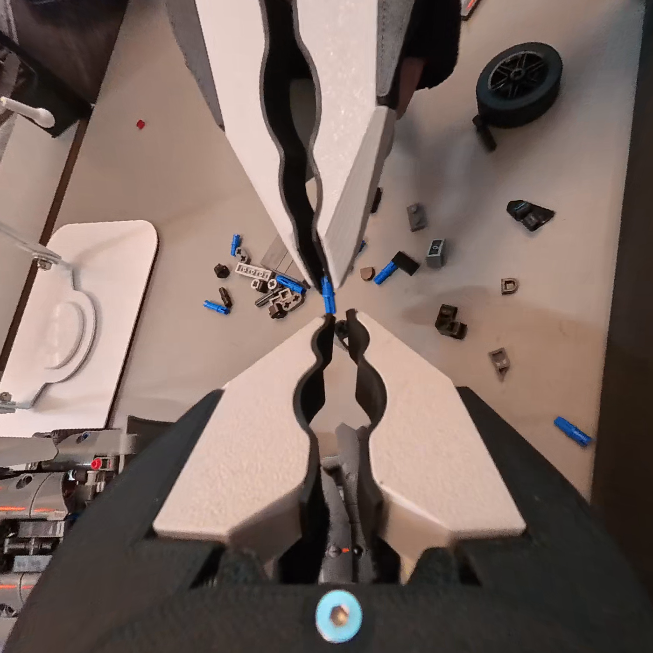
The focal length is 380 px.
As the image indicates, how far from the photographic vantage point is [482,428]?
80 millimetres

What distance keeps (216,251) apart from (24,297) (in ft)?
0.86

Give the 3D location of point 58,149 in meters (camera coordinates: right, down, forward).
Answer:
(-0.307, -0.198, 0.468)

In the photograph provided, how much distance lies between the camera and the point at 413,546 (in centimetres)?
6.4

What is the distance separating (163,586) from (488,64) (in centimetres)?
27.7

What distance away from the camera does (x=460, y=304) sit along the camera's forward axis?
205 mm

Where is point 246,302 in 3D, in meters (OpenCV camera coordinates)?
(-0.056, -0.014, 0.274)

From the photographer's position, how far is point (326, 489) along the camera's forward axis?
0.548 ft

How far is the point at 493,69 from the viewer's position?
22.0cm

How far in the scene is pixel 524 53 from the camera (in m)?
0.21

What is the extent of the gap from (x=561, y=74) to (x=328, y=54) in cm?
15.9

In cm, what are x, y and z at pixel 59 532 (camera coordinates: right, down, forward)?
(-13.9, 11.0, 19.5)

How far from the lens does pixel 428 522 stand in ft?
0.20

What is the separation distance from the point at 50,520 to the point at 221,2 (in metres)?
0.24

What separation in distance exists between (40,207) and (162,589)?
523 mm

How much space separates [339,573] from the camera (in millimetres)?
156

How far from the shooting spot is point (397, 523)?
0.213 ft
